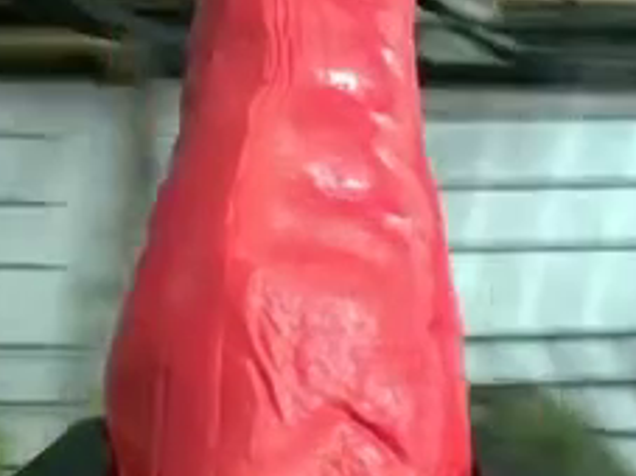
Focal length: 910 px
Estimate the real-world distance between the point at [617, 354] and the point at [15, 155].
27.7 cm

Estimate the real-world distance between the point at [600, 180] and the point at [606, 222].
3.0 cm

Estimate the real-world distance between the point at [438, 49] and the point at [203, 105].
40.1 cm

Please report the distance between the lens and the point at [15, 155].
41.8 cm

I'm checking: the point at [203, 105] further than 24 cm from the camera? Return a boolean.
false

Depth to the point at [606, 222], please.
43.8 cm

